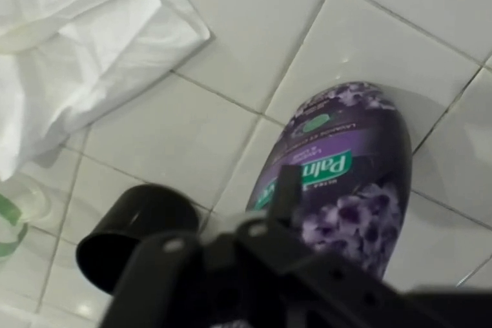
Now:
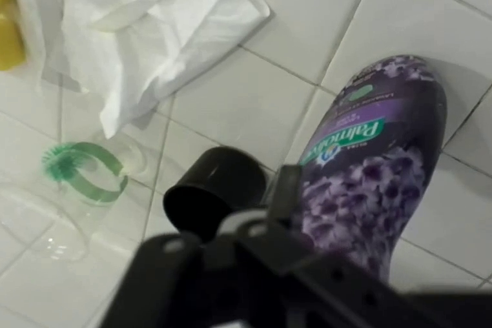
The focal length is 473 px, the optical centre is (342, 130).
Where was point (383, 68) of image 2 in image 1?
[338, 96]
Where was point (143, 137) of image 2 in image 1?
[47, 177]
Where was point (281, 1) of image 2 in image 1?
[222, 23]
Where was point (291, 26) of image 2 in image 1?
[233, 50]
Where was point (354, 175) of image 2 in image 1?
[329, 219]
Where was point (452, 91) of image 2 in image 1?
[408, 119]
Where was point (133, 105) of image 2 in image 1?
[37, 140]
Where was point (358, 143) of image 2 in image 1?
[325, 180]
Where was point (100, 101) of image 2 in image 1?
out of view
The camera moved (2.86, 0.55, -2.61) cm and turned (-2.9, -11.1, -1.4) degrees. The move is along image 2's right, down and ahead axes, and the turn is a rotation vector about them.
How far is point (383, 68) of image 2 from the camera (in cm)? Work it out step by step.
Match in image 1: (338, 96)
Lens distortion: small
With the camera's turn undone = (338, 96) rotated by (2.9, 11.1, 1.4) degrees = (432, 72)
Disparity in x = 432 - 383 = 49 px
Pixels from centre = 432 - 342 = 90 px
Depth = (focal length × move right - pixels from centre × move ahead) / disparity = (473 × 2.86 - 90 × (-2.61)) / 49 = (1352.78 - (-234.9)) / 49 = 1587.68 / 49 = 32.4 cm
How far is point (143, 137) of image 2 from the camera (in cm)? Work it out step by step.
Match in image 1: (47, 177)
Lens distortion: small
With the camera's turn undone = (47, 177) rotated by (2.9, 11.1, 1.4) degrees = (162, 144)
Disparity in x = 162 - 143 = 19 px
Pixels from centre = 162 - 342 = -180 px
Depth = (focal length × move right - pixels from centre × move ahead) / disparity = (473 × 2.86 - (-180) × (-2.61)) / 19 = (1352.78 - 469.8) / 19 = 882.98 / 19 = 46.5 cm
